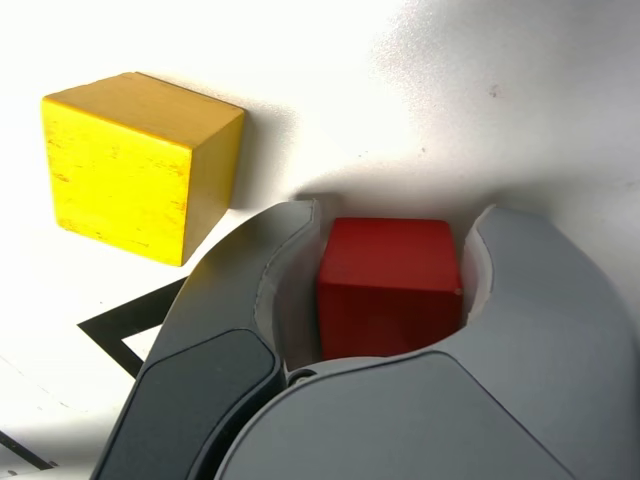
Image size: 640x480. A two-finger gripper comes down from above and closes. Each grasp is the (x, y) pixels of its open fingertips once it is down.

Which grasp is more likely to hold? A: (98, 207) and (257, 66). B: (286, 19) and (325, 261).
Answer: A

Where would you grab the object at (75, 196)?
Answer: [[107, 43], [219, 240]]

